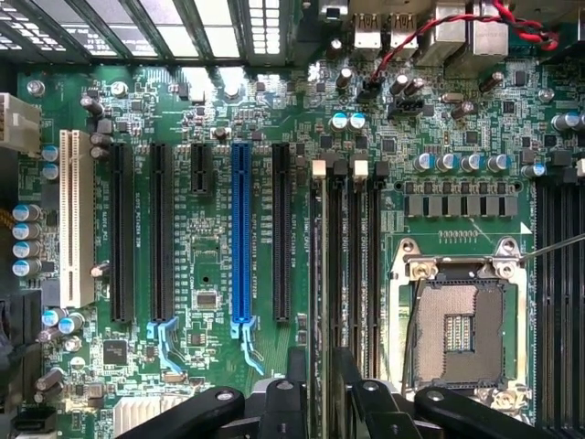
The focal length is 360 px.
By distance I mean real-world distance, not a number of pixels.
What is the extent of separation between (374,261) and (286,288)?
0.159 ft

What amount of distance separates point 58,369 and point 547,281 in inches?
10.44

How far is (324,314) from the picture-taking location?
19.0 cm

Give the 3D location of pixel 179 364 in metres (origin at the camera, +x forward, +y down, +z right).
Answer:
(0.188, 0.074, -0.059)

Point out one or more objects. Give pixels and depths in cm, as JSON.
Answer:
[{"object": "CPU socket", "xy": [456, 329], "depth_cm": 19.3}]

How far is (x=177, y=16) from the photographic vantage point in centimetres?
14.7

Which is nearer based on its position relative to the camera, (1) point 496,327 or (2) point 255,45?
(2) point 255,45

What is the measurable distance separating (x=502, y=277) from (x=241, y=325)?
14.0 centimetres

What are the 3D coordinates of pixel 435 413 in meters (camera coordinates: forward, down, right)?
(0.091, 0.048, 0.037)

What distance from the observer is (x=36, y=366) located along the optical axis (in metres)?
0.179

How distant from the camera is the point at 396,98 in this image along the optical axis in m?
0.192

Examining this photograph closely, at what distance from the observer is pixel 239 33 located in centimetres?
15.8

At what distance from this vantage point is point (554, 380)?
0.196 metres

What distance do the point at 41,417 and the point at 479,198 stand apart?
0.826 feet

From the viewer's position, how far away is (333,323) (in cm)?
19.0

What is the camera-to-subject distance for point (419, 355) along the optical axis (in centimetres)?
19.2

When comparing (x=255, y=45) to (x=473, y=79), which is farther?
(x=473, y=79)
